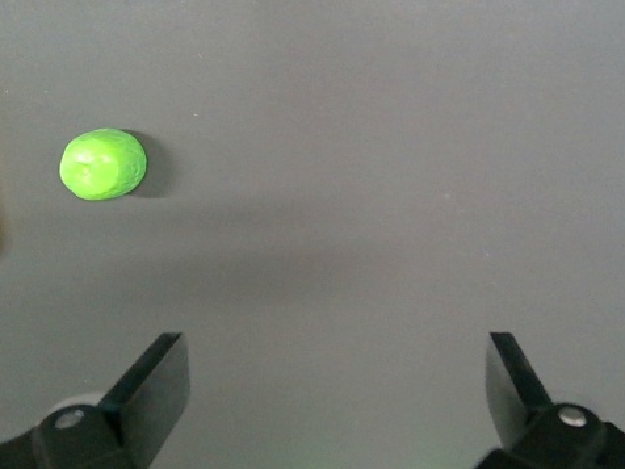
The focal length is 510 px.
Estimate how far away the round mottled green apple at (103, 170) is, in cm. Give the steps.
Physical size ≈ 7.3 cm
Endpoints: (103, 129), (103, 199)
Size in pixels = 199 - 129 = 70 px
Depth = focal length × physical size / size in pixels = 510 × 7.3 / 70 = 53.2 cm
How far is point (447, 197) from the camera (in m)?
0.576
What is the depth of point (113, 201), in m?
0.578
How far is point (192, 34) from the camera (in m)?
0.537
